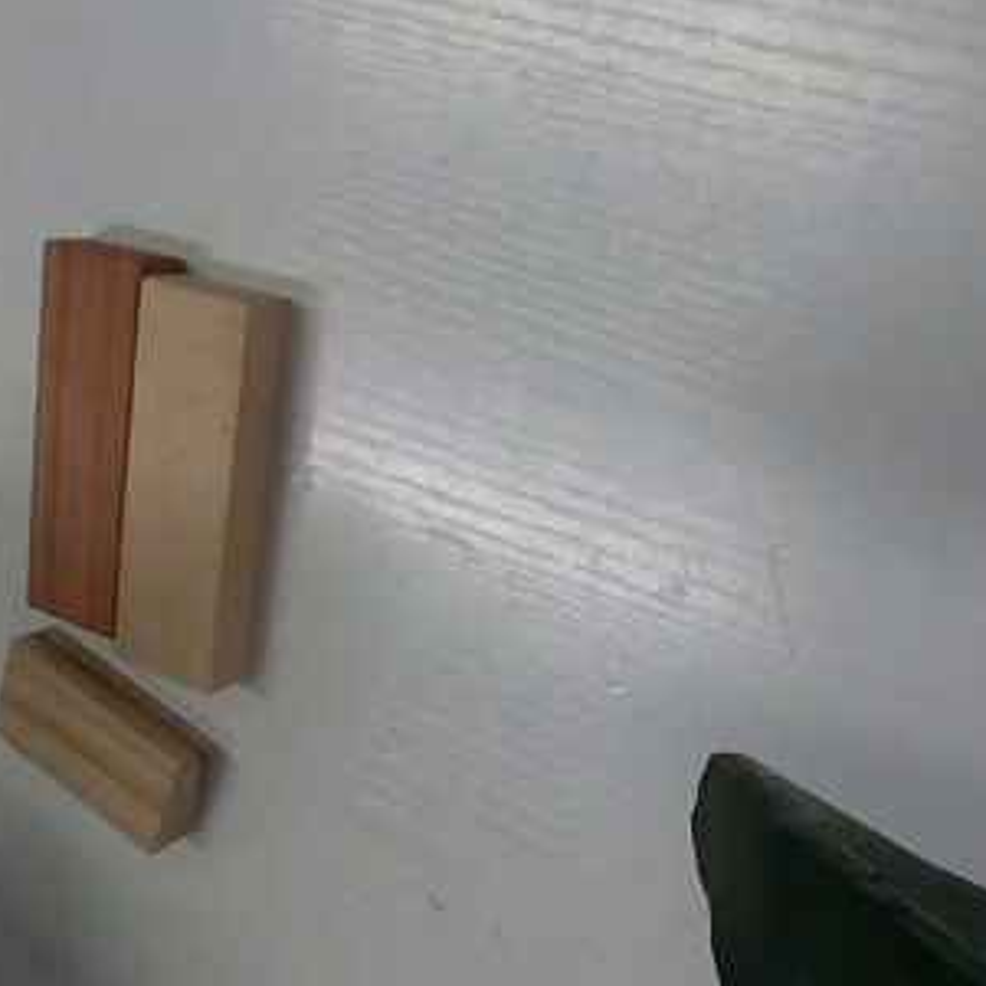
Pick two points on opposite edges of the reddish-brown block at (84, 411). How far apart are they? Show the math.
Real span ≈ 9.0 cm
Edge pixels: (45, 611), (117, 244)
Span in pixels = √((117 - 45)² + (611 - 244)²) = 374 px
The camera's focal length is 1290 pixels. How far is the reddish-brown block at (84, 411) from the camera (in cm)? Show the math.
Depth = focal length · real span / span in pixels = 1290 · 9.0 / 374 = 31.0 cm
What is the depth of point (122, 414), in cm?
28.7
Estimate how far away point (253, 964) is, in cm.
32.7
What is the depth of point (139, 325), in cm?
27.9
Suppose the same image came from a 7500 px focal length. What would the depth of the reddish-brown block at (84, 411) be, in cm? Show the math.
Depth = focal length · real span / span in pixels = 7500 · 9.0 / 374 = 180.5 cm
